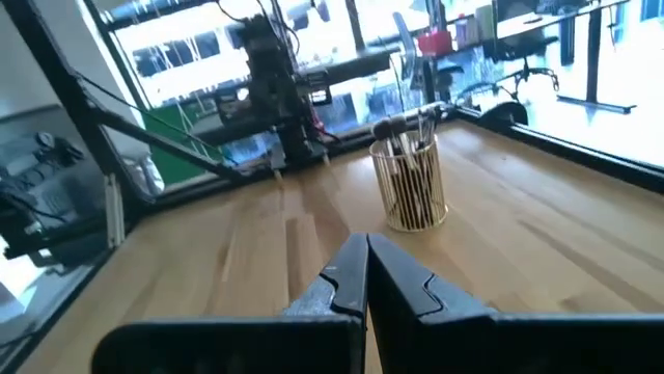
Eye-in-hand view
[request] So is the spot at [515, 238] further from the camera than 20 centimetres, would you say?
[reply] Yes
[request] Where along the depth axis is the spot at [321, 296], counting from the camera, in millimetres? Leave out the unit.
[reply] 65
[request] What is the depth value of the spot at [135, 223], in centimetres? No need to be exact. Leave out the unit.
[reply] 69
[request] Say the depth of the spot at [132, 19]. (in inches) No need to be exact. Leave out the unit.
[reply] 110
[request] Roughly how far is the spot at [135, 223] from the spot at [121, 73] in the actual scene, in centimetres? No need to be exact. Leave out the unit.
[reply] 282
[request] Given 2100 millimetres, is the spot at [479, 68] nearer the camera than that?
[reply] No
